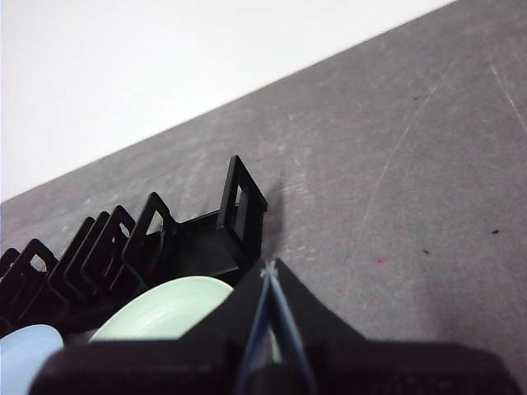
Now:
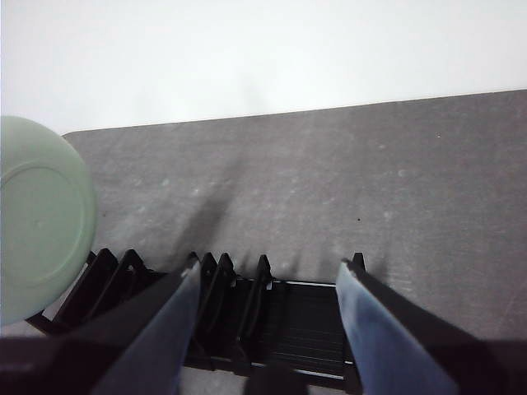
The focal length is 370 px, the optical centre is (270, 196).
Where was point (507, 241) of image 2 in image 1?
[380, 125]
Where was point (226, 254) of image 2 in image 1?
[120, 206]
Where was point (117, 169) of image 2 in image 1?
[44, 209]
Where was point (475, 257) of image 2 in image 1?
[355, 145]
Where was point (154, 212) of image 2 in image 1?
[76, 226]
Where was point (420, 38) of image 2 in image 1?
[282, 12]
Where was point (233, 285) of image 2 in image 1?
[142, 243]
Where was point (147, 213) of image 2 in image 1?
[70, 229]
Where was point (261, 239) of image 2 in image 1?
[173, 206]
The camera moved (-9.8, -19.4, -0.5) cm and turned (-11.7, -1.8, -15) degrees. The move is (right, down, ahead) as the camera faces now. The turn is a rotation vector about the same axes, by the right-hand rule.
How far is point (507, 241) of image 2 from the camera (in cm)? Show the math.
Same point in image 1: (380, 125)
Lens distortion: small
Corrected for the turn = (380, 125) rotated by (11.7, 1.8, 15) degrees = (425, 78)
Disparity in y = 78 - 241 = -163 px
Pixels from centre = 78 - 196 = -118 px
Depth = (focal length * move down - pixels from centre * move ahead) / disparity = (370 * (-19.4) - (-118) * (-0.5)) / (-163) = (-7178 - 59) / (-163) = -7237 / (-163) = 44.4 cm
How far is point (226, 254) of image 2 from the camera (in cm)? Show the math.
Same point in image 1: (120, 206)
Lens distortion: small
Corrected for the turn = (120, 206) rotated by (11.7, 1.8, 15) degrees = (142, 92)
Disparity in y = 92 - 254 = -162 px
Pixels from centre = 92 - 196 = -104 px
Depth = (focal length * move down - pixels from centre * move ahead) / disparity = (370 * (-19.4) - (-104) * (-0.5)) / (-162) = (-7178 - 52) / (-162) = -7230 / (-162) = 44.6 cm
